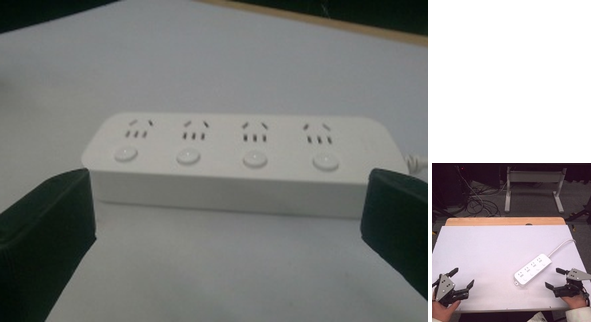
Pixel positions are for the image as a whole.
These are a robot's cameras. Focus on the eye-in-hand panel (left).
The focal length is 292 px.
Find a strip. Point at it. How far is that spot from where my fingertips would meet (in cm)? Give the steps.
Where the fingertips would meet: at (218, 177), depth ≈ 11.2 cm
Strip: at (241, 164), depth ≈ 18.0 cm
Ahead = object depth - fingertip depth = 18.0 - 11.2 = 6.8 cm
Right of the fingertips ≈ 1.9 cm
Down from the fingertips ≈ -0.4 cm
Straight-line distance = √(ahead² + right² + down²) = √(6.8² + 1.9² + (-0.4)²) = 7.1 cm
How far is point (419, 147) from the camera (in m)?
0.227
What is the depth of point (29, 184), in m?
0.221
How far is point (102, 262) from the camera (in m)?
0.170
